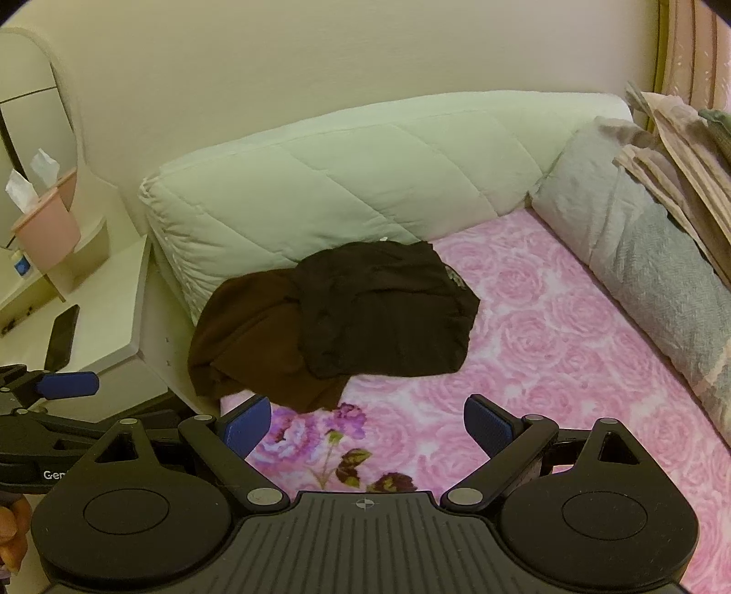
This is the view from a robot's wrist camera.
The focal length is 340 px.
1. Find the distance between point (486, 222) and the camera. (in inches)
In this image, the depth of point (486, 222) is roughly 29.3 inches.
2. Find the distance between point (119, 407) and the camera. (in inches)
In this image, the depth of point (119, 407) is roughly 19.7 inches.
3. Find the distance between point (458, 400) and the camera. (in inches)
In this image, the depth of point (458, 400) is roughly 18.5 inches.
